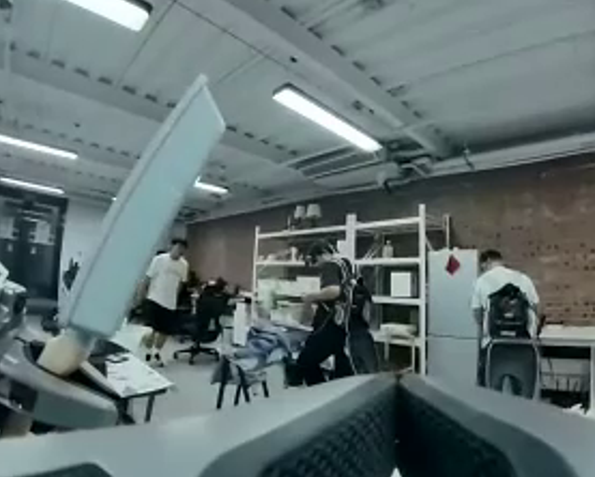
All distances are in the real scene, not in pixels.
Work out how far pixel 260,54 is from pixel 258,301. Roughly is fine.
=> 359 centimetres
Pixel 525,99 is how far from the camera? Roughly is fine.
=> 237 centimetres
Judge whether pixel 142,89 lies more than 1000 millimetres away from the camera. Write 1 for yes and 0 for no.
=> 1
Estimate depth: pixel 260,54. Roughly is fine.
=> 249 centimetres
